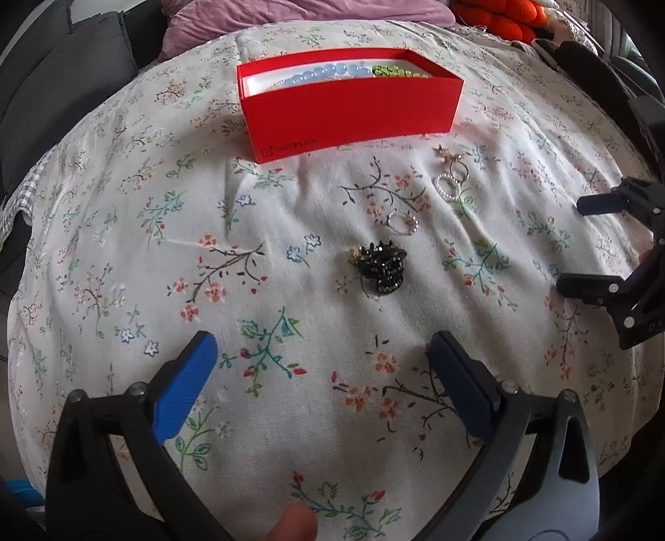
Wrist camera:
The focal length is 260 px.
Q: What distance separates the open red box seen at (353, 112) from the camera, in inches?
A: 6.3 inches
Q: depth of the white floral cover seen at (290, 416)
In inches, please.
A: 3.6 inches
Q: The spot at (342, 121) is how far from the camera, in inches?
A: 6.5 inches
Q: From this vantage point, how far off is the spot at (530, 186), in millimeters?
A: 149 millimeters
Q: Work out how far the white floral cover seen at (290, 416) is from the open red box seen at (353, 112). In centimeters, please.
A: 18.8 centimeters
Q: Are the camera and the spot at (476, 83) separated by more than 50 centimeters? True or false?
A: False
